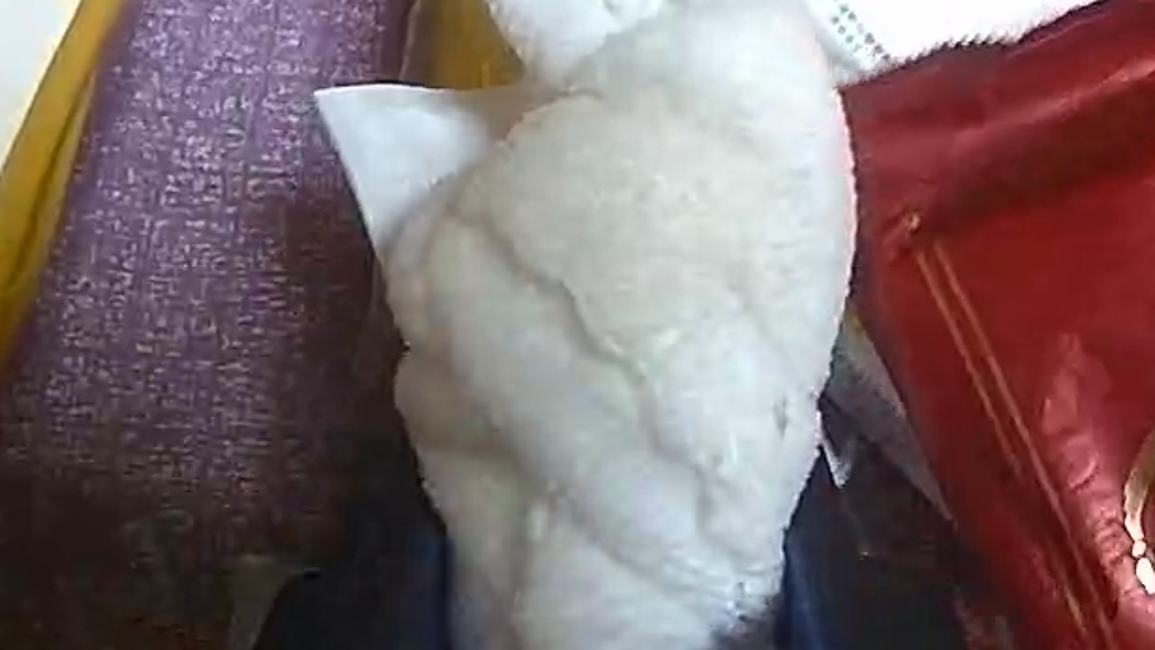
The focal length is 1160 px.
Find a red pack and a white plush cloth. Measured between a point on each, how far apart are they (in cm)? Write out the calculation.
Red pack: at (1129, 312), depth ≈ 14.4 cm
White plush cloth: at (618, 254), depth ≈ 10.1 cm
Offset in the image plane ≈ 7.0 cm
Depth offset = 14.4 − 10.1 = 4.3 cm
Distance = √(offset in the image plane² + depth offset²) = √(7.0² + 4.3²) = 8.2 cm
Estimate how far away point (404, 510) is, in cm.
10.8
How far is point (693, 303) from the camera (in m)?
0.10
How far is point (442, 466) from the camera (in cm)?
10.6
